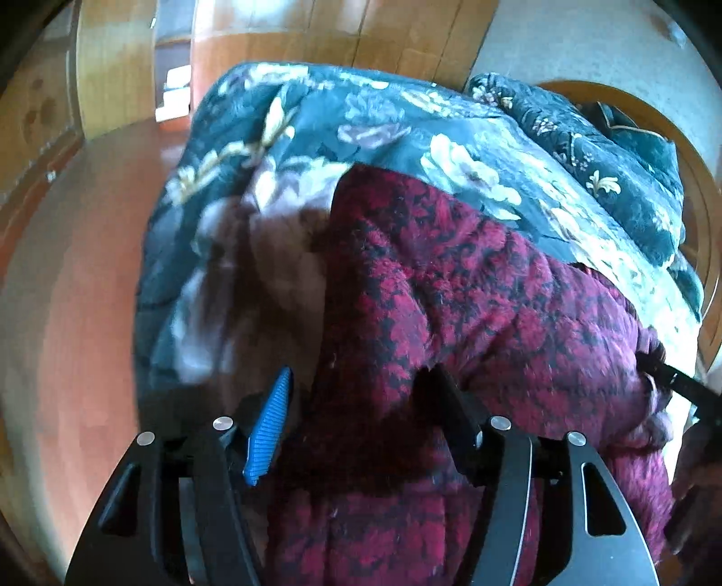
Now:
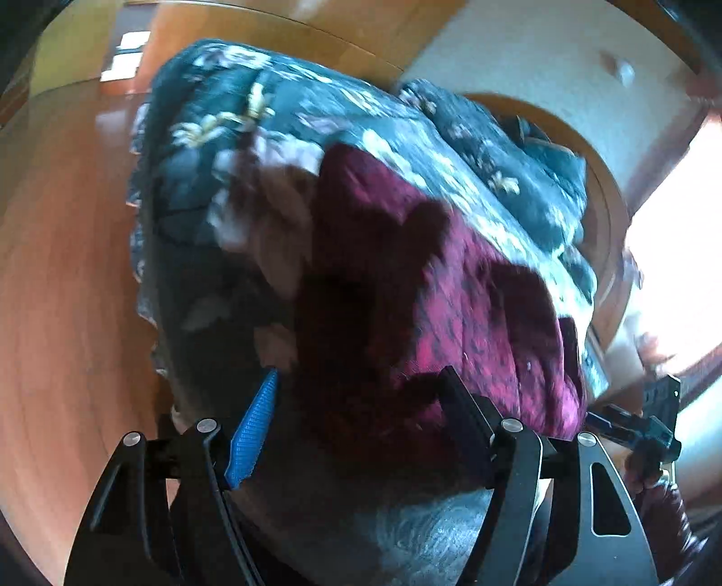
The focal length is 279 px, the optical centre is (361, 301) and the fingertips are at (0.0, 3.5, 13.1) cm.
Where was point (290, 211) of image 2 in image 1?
[293, 289]
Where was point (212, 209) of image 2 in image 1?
[179, 304]
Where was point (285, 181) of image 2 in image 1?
[294, 239]
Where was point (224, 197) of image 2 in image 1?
[195, 285]
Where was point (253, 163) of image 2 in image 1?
[242, 219]
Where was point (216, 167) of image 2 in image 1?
[198, 231]
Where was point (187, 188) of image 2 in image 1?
[161, 269]
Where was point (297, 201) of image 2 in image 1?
[309, 274]
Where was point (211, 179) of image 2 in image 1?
[188, 251]
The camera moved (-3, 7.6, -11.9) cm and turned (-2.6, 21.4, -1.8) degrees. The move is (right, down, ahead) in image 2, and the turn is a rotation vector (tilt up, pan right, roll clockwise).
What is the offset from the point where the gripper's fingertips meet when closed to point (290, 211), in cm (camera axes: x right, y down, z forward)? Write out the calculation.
In image 1: (293, 289)
Lens distortion: small
Without the rotation = (293, 289) rotated by (2.6, -21.4, 1.8) degrees = (165, 268)
Shift in x = 165 - 290 = -125 px
Pixels from centre = 165 - 361 = -196 px
Depth = (focal length × move right - pixels from centre × move ahead) / shift = (279 × (-3) - (-196) × (-11.9)) / (-125) = (-837 - 2332.4) / (-125) = -3169.4 / (-125) = 25.4 cm
Right of the camera ≈ -6.9 cm
Down from the camera ≈ -8.7 cm
From the fingertips = (right, down, depth) - fingertips = (-6.9, -8.7, 25.4) - (0.0, 3.5, 13.1) = (-6.9, -12.2, 12.3) cm
Would closing now pinch that exact spot? no
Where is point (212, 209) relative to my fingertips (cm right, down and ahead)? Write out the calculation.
In image 1: (179, 304)
Lens distortion: large, but it has little effect on this depth
Without the rotation = (179, 304) rotated by (2.6, -21.4, 1.8) degrees = (-31, 279)
Shift in x = -31 - 212 = -243 px
Pixels from centre = -31 - 361 = -392 px
Depth = (focal length × move right - pixels from centre × move ahead) / shift = (279 × (-3) - (-392) × (-11.9)) / (-243) = (-837 - 4664.8) / (-243) = -5501.8 / (-243) = 22.6 cm
Right of the camera ≈ -14.0 cm
Down from the camera ≈ -8.7 cm
From the fingertips = (right, down, depth) - fingertips = (-14.0, -8.7, 22.6) - (0.0, 3.5, 13.1) = (-14.0, -12.2, 9.5) cm
Would closing now pinch that exact spot? no
